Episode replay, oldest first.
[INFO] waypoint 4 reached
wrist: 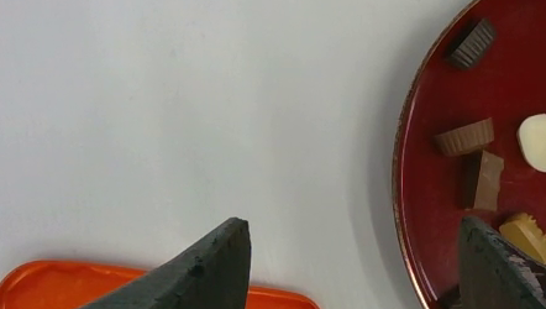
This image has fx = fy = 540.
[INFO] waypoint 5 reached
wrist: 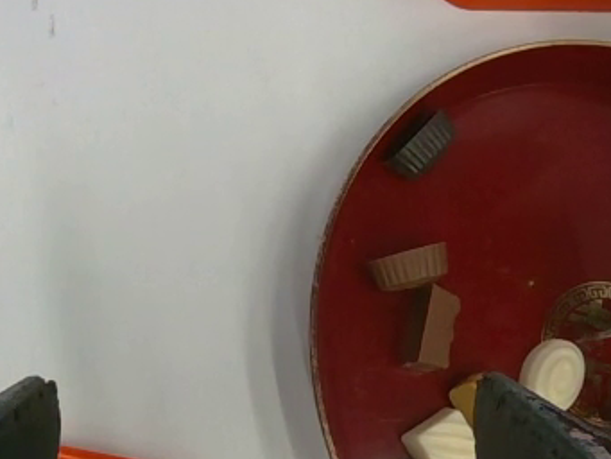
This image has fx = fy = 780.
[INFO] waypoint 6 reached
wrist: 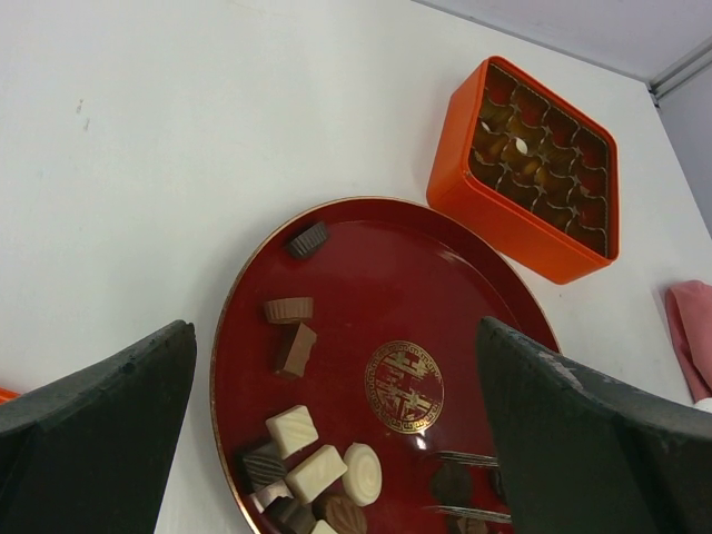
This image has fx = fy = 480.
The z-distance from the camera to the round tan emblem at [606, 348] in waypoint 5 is 37 cm.
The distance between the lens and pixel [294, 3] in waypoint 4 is 35 cm.
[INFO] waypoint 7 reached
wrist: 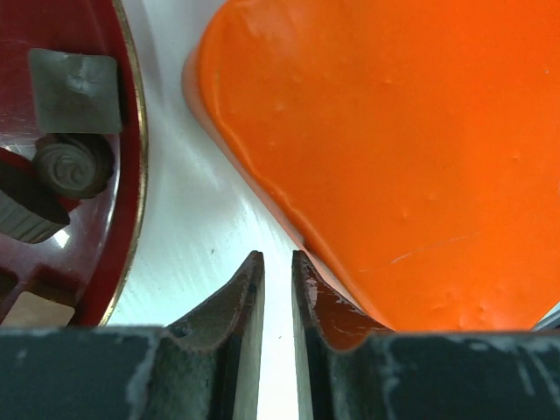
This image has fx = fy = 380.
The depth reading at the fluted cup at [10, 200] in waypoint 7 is 13 cm.
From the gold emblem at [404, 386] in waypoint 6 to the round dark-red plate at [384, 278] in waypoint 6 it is 9 cm.
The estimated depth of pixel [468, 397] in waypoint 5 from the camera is 33 cm.
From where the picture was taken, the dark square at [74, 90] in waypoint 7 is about 13 cm away.
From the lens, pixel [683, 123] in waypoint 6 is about 80 cm away.
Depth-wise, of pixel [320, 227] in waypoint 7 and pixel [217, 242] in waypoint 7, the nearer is pixel [320, 227] in waypoint 7.
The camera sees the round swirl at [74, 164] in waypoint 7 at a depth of 14 cm.
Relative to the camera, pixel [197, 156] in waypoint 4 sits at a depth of 33 cm.
